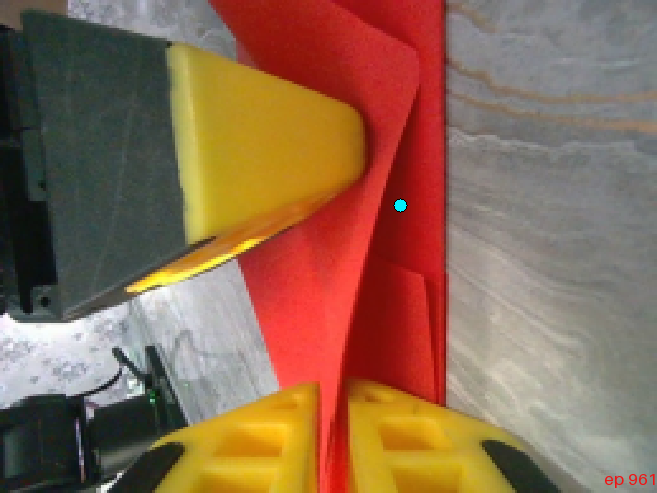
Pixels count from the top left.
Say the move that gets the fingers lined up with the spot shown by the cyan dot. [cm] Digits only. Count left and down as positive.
[-1.3, -4.5]
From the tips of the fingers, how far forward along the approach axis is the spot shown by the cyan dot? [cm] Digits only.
0.7
